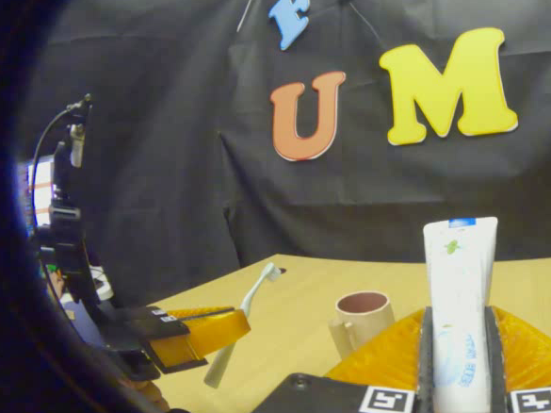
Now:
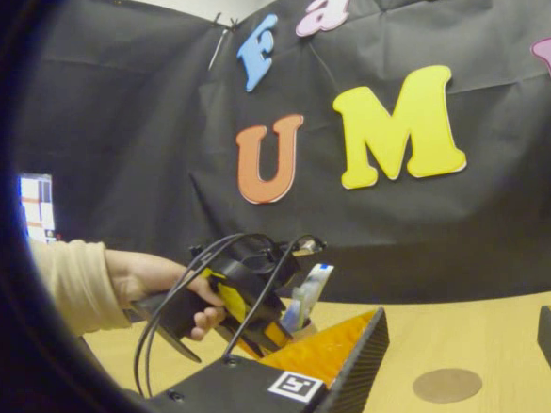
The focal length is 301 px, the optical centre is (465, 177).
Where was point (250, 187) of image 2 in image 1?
[286, 144]
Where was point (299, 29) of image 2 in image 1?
out of view
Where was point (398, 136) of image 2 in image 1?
[449, 94]
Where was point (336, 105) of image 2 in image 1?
[383, 62]
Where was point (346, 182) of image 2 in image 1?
[392, 138]
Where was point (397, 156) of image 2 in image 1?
[448, 114]
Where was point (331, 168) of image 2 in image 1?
[376, 124]
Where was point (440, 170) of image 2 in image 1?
[491, 129]
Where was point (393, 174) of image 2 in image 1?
[442, 132]
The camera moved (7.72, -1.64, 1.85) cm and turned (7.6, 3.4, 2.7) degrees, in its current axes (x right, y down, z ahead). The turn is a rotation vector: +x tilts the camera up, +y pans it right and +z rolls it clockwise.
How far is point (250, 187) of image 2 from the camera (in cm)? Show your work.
Same point in image 1: (286, 144)
Lens distortion: too large to triangulate
Estimated depth ≈ 86.7 cm
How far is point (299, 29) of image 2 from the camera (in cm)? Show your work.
Same point in image 1: out of view, so can't triangulate
Estimated depth ≈ 94.7 cm
